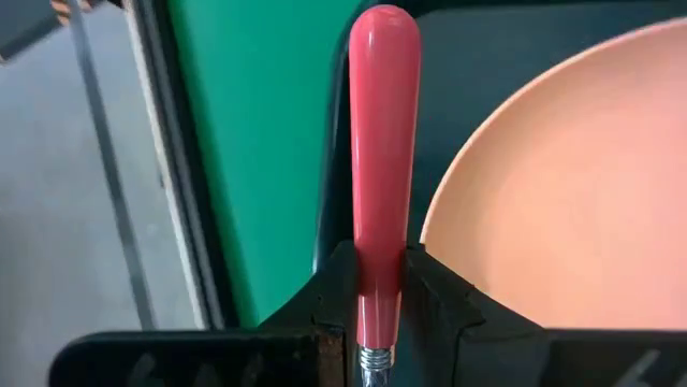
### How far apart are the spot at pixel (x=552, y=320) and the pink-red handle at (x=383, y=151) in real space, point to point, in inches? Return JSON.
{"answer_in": 6.6}

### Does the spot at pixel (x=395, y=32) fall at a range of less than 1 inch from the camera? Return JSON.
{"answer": false}

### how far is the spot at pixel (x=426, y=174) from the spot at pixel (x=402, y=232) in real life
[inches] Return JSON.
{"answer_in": 4.8}

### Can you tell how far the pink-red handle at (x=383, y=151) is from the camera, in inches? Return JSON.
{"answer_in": 3.3}

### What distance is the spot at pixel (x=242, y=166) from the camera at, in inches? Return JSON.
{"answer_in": 9.9}

